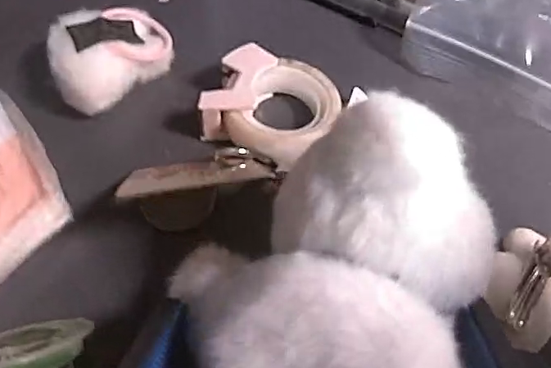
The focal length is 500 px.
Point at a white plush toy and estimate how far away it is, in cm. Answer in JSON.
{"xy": [380, 195], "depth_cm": 10.1}
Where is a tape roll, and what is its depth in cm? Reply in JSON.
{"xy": [303, 80], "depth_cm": 19.1}
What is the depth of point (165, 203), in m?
0.160
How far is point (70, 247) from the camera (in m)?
0.147
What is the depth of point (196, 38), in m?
0.215
